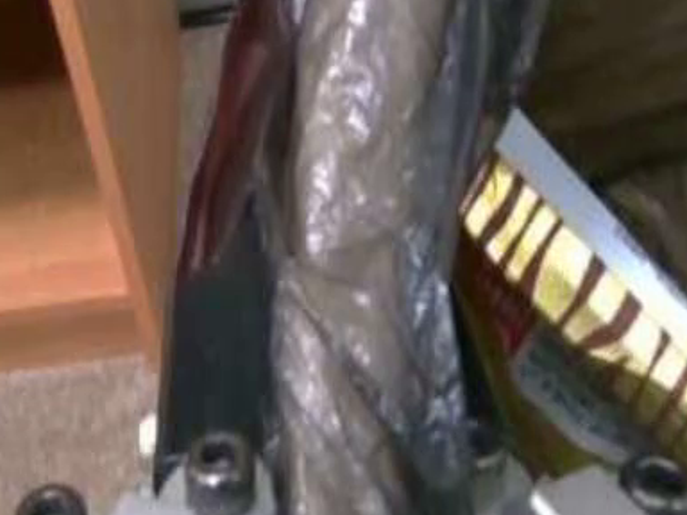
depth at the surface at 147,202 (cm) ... 59
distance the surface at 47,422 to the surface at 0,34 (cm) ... 30
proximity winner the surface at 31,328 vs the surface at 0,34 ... surface at 31,328
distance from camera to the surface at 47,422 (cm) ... 65
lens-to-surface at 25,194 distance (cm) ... 67
